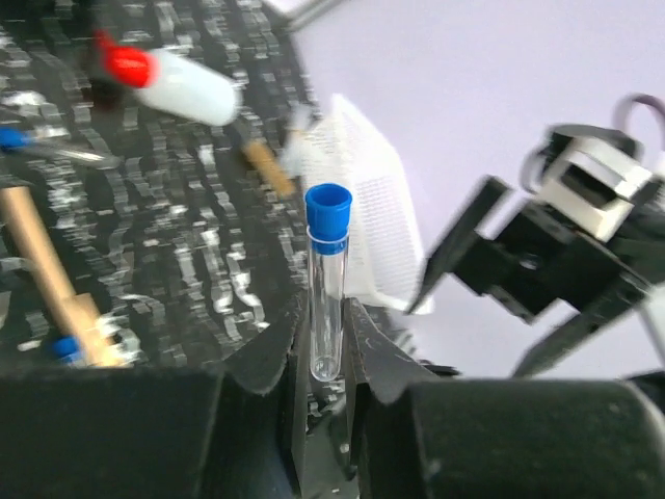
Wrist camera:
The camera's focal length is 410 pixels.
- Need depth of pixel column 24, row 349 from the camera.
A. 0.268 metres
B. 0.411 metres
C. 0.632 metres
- A. 0.268 metres
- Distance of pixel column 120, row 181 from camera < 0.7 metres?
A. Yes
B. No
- A. Yes
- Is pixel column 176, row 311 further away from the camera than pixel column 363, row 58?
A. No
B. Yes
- A. No
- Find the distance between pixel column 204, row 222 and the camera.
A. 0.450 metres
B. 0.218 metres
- A. 0.450 metres
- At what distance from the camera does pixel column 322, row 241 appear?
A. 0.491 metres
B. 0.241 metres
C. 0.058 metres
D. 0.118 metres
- D. 0.118 metres
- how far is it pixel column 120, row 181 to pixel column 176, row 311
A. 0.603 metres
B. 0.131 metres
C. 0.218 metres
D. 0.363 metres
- B. 0.131 metres
